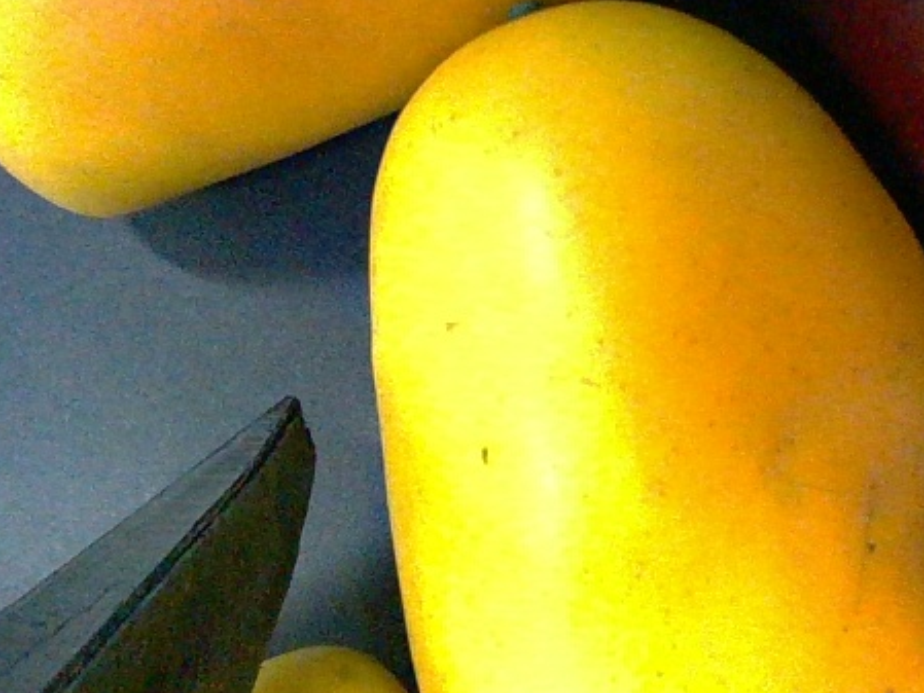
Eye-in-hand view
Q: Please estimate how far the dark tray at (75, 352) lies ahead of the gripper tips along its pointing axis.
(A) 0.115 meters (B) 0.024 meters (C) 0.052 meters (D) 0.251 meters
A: B
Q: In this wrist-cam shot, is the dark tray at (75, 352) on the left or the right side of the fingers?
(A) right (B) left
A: B
